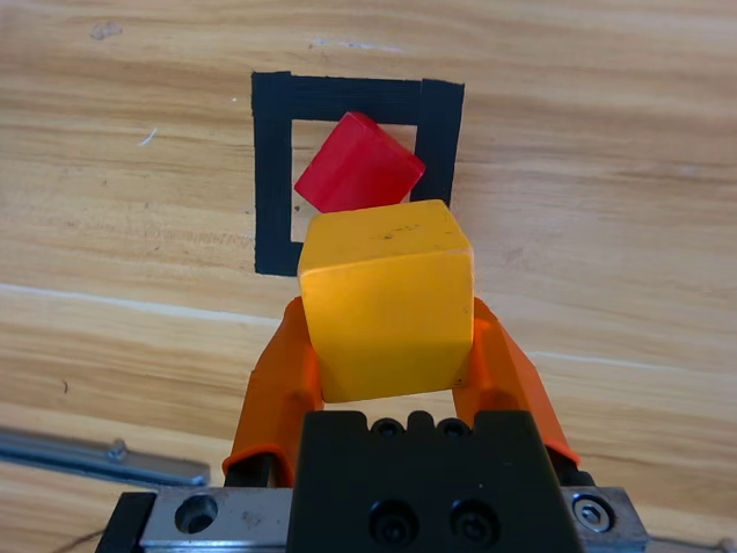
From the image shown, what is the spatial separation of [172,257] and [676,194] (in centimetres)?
26.3

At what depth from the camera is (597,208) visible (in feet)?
0.713

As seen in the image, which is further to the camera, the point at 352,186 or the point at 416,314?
the point at 352,186

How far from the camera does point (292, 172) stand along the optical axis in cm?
23.5

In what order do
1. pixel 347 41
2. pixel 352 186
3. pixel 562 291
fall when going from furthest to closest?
pixel 562 291, pixel 347 41, pixel 352 186

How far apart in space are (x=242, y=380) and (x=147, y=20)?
0.658 ft

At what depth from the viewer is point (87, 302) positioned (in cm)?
27.9

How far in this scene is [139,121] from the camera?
0.239 meters

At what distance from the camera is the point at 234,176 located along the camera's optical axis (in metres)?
0.240

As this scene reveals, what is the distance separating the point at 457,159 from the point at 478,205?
0.98 inches

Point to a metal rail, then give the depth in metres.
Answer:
[103, 457], 0.306 metres

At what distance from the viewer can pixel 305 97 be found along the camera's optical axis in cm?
22.3

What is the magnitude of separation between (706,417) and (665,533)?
8.3 centimetres

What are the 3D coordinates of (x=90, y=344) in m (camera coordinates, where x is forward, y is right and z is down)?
(0.289, -0.179, 0.044)

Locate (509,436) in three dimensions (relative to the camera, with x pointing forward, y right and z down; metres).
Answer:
(0.077, 0.024, 0.027)

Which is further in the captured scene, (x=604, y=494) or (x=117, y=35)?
(x=117, y=35)

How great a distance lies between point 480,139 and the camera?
21.6cm

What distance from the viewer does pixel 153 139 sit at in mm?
241
